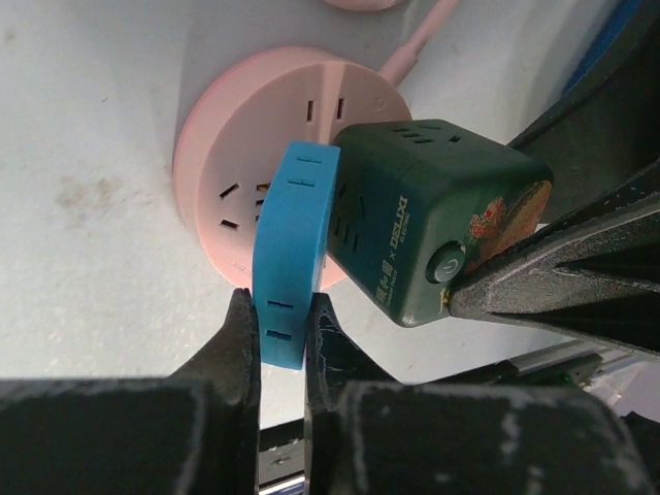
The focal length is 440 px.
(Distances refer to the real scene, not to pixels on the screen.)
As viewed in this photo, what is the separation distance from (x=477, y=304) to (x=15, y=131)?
14.8cm

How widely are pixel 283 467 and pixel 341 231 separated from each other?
22.4cm

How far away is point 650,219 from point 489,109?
12.7cm

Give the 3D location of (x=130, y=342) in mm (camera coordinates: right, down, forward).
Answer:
(-87, 42, 187)

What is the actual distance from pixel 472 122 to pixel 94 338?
0.655 feet

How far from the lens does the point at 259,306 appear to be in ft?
0.388

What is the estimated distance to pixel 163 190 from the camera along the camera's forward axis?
15.8cm

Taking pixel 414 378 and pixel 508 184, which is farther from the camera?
pixel 414 378

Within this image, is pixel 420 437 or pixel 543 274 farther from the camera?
pixel 543 274

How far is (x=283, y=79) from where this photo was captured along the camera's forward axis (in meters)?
0.133

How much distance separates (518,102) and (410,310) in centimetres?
15.0

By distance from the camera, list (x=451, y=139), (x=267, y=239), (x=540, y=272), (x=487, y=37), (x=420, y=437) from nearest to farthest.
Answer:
(x=420, y=437) < (x=267, y=239) < (x=540, y=272) < (x=451, y=139) < (x=487, y=37)

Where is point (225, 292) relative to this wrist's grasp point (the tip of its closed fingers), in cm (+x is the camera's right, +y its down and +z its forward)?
(-3.3, 0.2, 5.1)

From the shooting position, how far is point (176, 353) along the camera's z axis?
20.4 centimetres

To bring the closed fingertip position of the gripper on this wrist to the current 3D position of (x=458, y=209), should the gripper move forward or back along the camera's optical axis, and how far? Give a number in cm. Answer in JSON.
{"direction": "back", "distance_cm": 2.4}

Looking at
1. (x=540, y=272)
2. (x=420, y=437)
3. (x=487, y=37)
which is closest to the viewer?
(x=420, y=437)

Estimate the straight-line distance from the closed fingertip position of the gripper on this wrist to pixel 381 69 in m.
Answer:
0.100

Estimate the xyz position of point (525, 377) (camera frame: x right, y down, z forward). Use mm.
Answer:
(186, 125, 438)

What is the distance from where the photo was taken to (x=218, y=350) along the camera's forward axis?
9.1cm

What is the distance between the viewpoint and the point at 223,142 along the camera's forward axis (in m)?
0.133

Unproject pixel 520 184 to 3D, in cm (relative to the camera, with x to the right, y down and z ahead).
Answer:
(5.6, -1.9, 13.6)

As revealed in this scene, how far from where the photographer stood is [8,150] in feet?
0.410

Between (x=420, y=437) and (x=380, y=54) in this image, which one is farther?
(x=380, y=54)

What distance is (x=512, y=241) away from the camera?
0.145 meters

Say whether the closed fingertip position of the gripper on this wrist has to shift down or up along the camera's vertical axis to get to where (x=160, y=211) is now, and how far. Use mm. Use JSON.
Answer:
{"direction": "up", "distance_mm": 31}

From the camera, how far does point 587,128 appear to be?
164 mm

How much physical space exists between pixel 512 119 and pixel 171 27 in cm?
17.6
